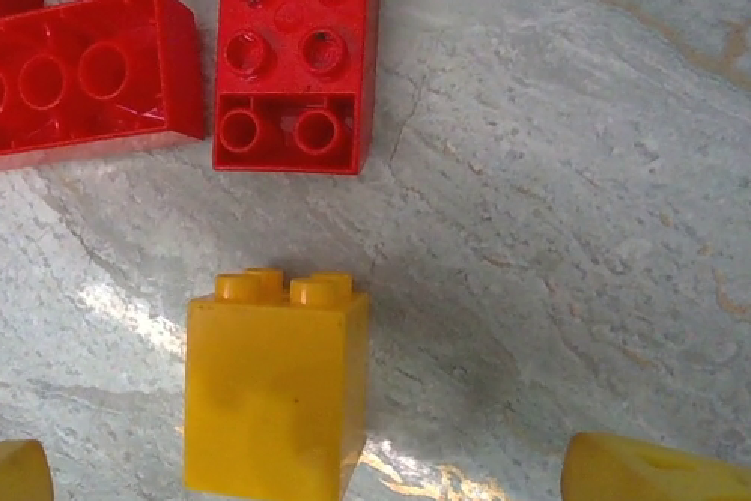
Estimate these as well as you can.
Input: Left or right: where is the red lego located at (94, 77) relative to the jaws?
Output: left
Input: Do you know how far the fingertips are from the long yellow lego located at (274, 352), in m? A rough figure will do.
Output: roughly 0.02 m
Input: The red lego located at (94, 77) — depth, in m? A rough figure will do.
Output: roughly 0.13 m
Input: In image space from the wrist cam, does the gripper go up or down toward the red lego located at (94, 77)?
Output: up
